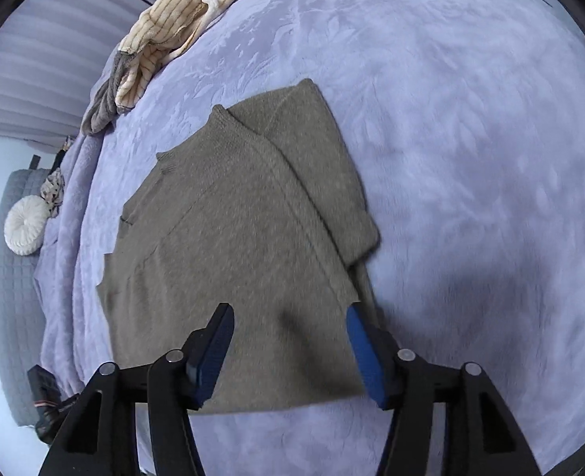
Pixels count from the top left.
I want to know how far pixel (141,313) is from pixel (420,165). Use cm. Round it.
33cm

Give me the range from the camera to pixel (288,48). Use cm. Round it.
20cm

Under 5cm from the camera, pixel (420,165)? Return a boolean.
false

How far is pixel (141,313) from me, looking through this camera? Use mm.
254mm

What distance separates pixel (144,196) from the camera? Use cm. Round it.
28cm

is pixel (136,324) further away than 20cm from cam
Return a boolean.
true

